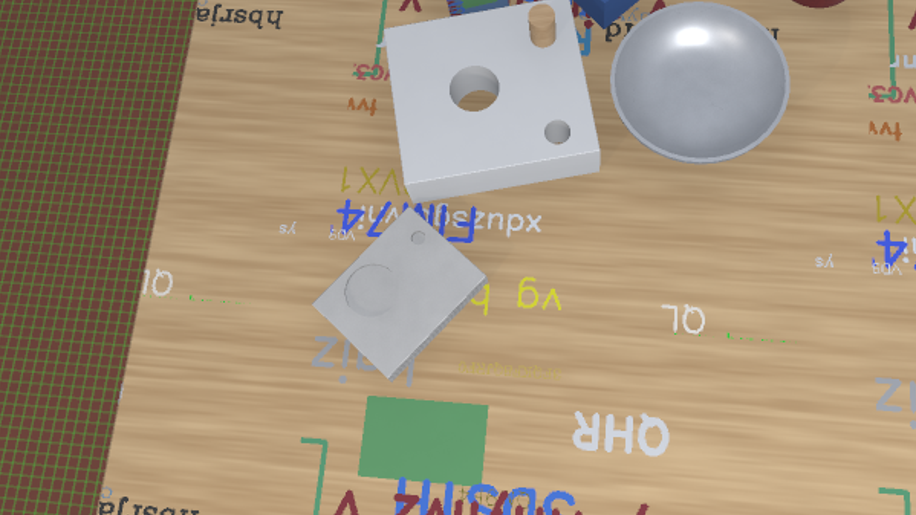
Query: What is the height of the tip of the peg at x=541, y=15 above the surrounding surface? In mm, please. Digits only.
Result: 30
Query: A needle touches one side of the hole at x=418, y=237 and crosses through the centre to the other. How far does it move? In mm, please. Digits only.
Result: 10
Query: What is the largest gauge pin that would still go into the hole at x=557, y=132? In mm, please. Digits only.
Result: 18
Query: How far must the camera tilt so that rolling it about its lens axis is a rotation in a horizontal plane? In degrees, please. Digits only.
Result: 17
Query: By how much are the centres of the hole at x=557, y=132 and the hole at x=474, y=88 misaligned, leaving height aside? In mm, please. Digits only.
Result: 67
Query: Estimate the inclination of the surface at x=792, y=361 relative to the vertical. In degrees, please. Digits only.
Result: 90
